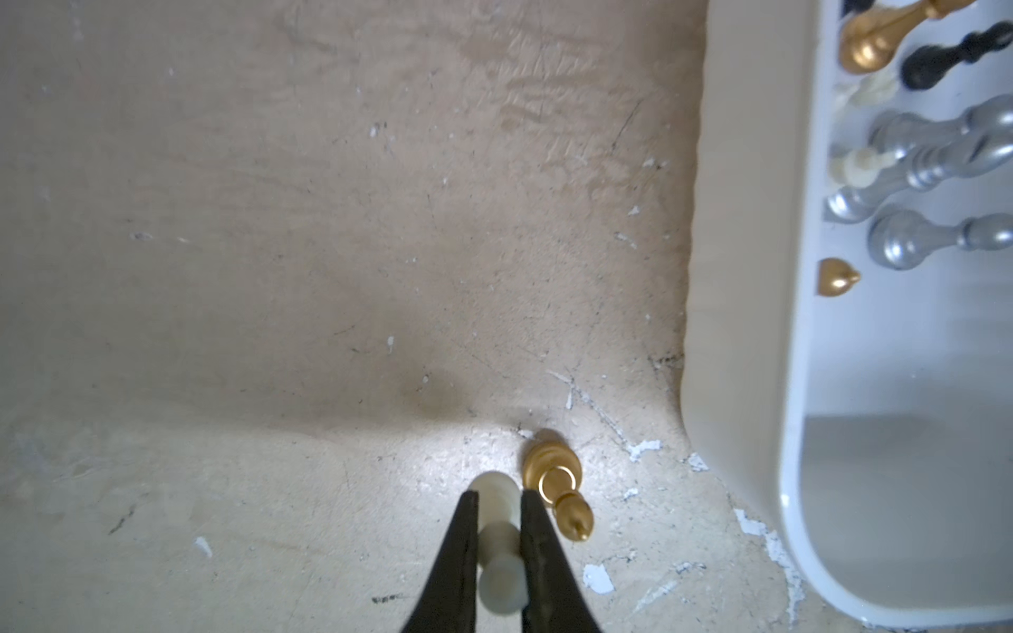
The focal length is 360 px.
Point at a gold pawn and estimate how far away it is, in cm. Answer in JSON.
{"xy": [554, 473], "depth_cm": 14.2}
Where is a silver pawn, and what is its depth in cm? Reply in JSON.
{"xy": [905, 238], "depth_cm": 16.2}
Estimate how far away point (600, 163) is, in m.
0.150
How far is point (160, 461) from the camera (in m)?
0.135
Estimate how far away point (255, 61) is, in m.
0.130
